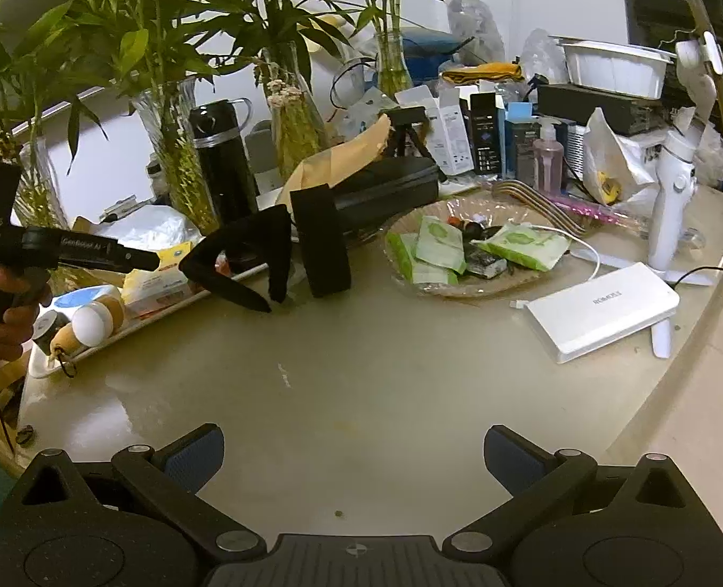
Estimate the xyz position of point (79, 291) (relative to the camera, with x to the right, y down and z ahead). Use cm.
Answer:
(-41.9, -1.2, 48.9)

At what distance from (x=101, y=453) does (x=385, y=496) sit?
273 mm

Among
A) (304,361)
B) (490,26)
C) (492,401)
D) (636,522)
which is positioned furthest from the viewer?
(490,26)

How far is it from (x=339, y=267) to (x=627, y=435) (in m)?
0.314

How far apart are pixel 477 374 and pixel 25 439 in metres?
0.493

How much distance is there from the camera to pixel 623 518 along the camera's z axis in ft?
0.174

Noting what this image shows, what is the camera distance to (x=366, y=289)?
455mm

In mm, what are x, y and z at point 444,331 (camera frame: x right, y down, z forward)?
(79, 36, 376)

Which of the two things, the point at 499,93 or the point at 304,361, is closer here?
the point at 304,361

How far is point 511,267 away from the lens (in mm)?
437

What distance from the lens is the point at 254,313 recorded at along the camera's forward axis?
450mm

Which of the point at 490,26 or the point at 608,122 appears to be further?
the point at 490,26

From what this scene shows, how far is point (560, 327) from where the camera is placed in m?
0.325

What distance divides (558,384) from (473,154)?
49.5 cm

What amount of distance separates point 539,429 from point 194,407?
0.299 metres

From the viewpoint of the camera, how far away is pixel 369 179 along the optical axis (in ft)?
1.725

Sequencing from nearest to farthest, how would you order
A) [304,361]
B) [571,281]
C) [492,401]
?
[492,401], [304,361], [571,281]

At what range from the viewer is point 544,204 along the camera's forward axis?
49.7 cm

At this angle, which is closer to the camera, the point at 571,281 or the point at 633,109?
the point at 571,281

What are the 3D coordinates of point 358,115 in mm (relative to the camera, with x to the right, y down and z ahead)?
(-5, -352, 735)

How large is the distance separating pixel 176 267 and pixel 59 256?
24.7 cm

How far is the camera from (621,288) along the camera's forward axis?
0.332 meters

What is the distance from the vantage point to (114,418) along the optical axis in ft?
1.105
